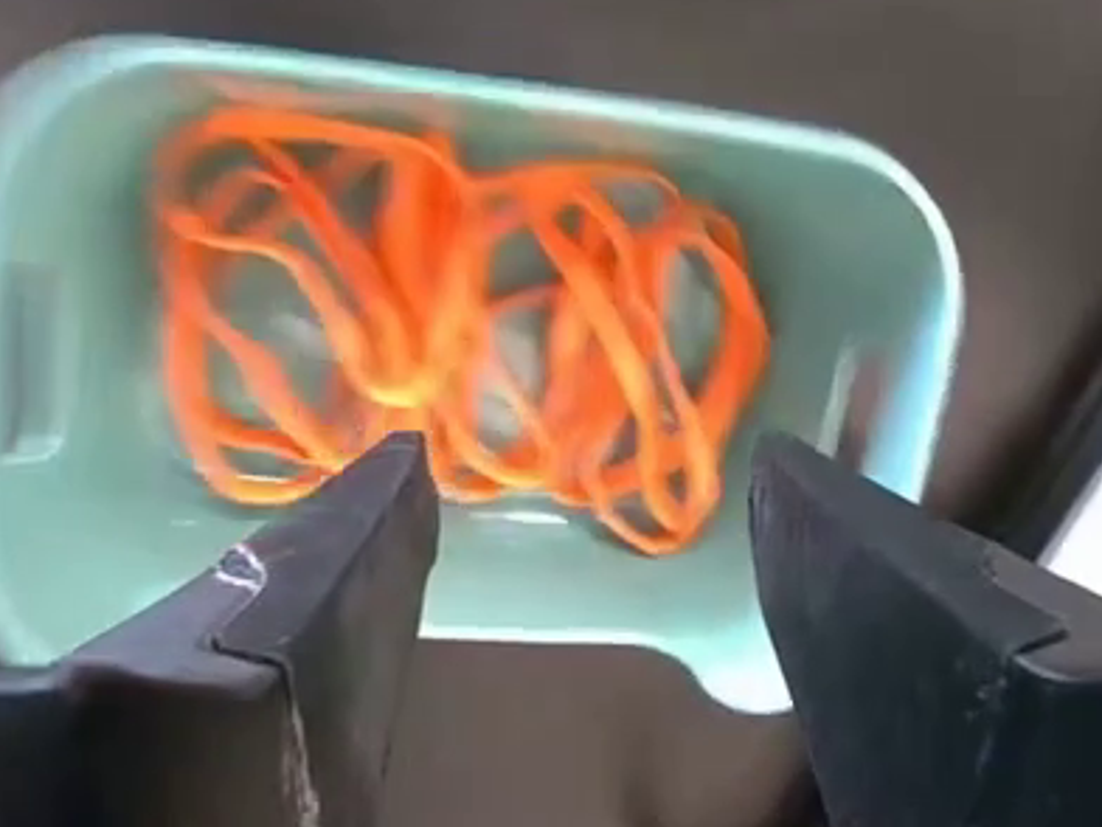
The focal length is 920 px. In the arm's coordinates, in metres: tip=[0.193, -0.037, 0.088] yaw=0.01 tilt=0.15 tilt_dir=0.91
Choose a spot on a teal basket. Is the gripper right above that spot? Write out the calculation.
Teal basket: pixel (439, 347)
Spot straight below the gripper: (534, 323)
Gap right in the image ≈ -0.020 m
Gap up in the image ≈ -0.001 m
Image right, in the arm's axes = (cos(yaw), sin(yaw)) = (cos(0.01), sin(0.01)) = (1.000, 0.010)
Image up, in the arm's axes = (-sin(yaw), cos(yaw)) = (-0.010, 1.000)
Move = gap right * image right + gap up * image up = -0.020 * (1.000, 0.010) + (-0.001) * (-0.010, 1.000) = (-0.020, -0.001) m
Target = tip + move = (0.193, -0.037) + (-0.020, -0.001) = (0.173, -0.038) m
Distance to move = sqrt((-0.020)^2 + (-0.001)^2) = 0.02002 m
Lined up (within 0.02 m)? 0.02002 >= 0.02, so no
